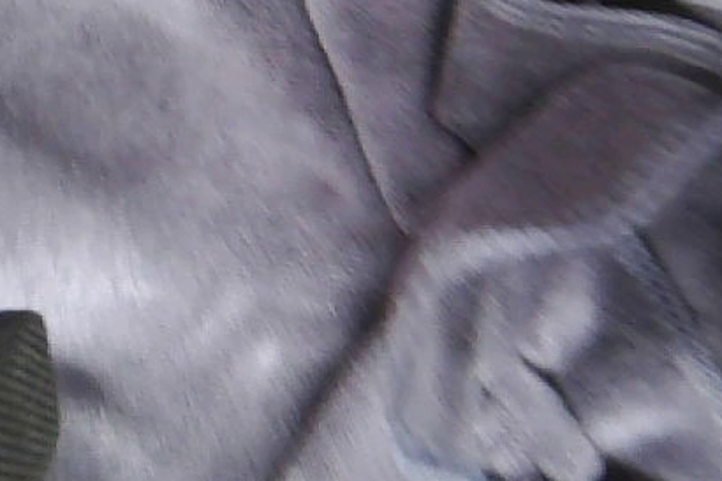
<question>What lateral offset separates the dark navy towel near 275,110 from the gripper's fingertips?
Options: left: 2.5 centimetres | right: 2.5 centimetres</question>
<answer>left: 2.5 centimetres</answer>
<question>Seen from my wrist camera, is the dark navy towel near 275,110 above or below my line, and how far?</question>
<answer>Up: 1.1 centimetres</answer>
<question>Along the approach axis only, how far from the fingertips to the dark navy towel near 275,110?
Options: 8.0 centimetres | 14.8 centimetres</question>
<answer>8.0 centimetres</answer>
